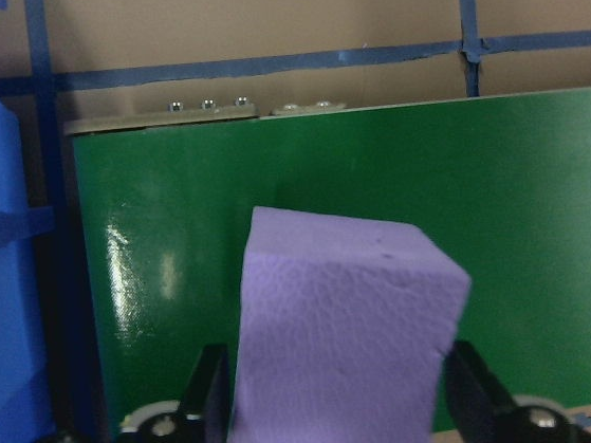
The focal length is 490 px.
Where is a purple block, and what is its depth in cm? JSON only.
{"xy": [353, 302], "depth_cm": 13.4}
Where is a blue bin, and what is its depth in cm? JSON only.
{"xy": [1, 379], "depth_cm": 20.9}
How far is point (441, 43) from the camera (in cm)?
28.6
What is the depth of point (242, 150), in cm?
20.6
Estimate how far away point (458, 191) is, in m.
0.217
